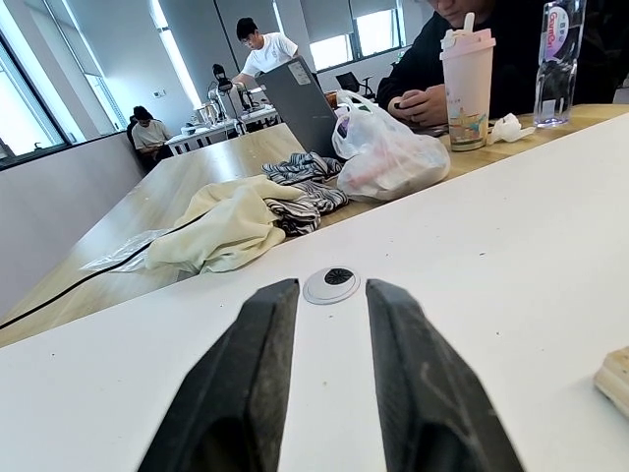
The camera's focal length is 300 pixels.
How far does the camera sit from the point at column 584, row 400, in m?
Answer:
Roughly 0.158 m
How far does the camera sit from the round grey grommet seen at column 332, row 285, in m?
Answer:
Roughly 0.293 m
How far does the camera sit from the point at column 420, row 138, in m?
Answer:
Roughly 0.487 m
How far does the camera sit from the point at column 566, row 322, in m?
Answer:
Roughly 0.200 m
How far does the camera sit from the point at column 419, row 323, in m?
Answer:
Roughly 0.069 m
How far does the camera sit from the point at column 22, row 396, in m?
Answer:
Roughly 0.269 m
